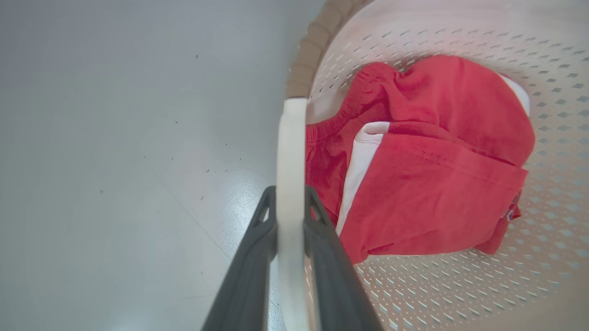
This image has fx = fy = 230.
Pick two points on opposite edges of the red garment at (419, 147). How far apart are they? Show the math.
True span: about 16.8 cm
Edges: (413, 65), (427, 253)
Span in the image = sqrt((427 - 413)^2 + (253 - 65)^2) = 189 px
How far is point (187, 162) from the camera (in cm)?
26.8
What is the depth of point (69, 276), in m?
0.27
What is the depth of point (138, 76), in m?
0.25
